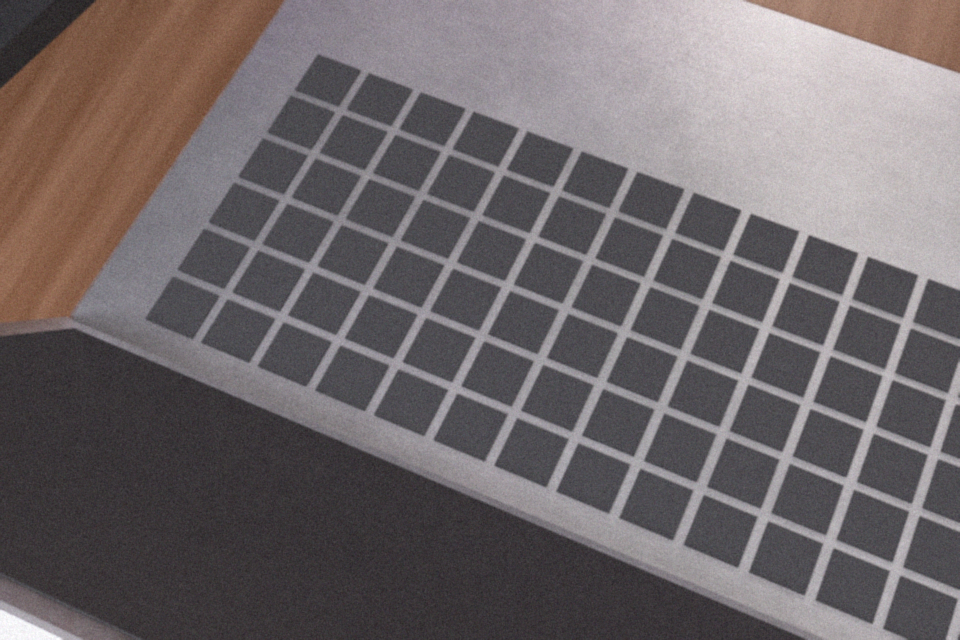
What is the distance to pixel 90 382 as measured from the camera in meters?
0.371

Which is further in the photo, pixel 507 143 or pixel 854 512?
pixel 507 143

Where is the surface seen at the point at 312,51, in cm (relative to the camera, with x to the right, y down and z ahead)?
(-5.6, -9.0, 48.4)

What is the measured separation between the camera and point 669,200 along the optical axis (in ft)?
1.490

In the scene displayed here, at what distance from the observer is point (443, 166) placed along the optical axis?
0.460 m

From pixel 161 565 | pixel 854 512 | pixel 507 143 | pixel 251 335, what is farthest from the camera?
pixel 507 143

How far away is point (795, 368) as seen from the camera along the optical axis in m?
0.425

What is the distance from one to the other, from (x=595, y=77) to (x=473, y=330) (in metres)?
0.104

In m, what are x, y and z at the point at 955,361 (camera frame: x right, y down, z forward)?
(0.140, 0.012, 0.427)

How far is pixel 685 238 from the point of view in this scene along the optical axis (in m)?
0.449

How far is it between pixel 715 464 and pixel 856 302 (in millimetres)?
71

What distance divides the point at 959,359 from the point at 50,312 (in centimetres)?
27.5

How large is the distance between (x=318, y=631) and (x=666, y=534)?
158 mm

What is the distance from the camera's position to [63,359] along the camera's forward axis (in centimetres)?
38.4

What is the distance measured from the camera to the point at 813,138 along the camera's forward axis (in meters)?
0.468

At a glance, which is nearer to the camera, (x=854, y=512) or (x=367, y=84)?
(x=854, y=512)

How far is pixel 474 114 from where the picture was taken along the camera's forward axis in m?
0.470

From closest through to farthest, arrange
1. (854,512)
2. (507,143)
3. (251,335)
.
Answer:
(854,512) < (251,335) < (507,143)

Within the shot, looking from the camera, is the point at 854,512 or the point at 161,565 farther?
the point at 854,512

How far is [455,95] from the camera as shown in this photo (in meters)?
0.475

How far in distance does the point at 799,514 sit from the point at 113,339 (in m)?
0.204

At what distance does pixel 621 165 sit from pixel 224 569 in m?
0.229

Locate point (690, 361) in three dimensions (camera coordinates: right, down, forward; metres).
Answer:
(0.062, 0.012, 0.427)
